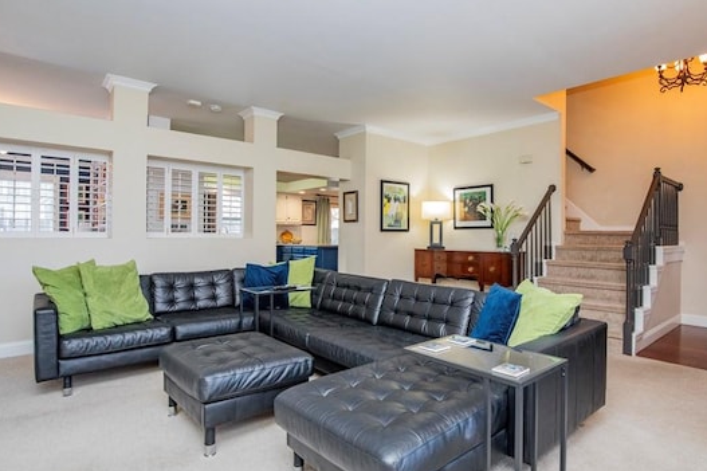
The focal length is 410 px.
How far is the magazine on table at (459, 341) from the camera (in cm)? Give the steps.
Edge pixels: (447, 336), (474, 342)
Physical size ≈ 13.4 cm
Size in pixels = √((474 − 447)² + (342 − 336)²) = 28 px
Depth = focal length × physical size ÷ size in pixels = 410 × 13.4 ÷ 28 = 196.2 cm
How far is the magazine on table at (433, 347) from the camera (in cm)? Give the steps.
Edge pixels: (414, 347), (451, 347)
Physical size ≈ 16.9 cm
Size in pixels = 451 − 414 = 37 px
Depth = focal length × physical size ÷ size in pixels = 410 × 16.9 ÷ 37 = 187.3 cm
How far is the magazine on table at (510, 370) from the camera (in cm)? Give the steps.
Edge pixels: (491, 369), (530, 370)
Physical size ≈ 14.3 cm
Size in pixels = √((530 − 491)² + (370 − 369)²) = 39 px
Depth = focal length × physical size ÷ size in pixels = 410 × 14.3 ÷ 39 = 150.3 cm
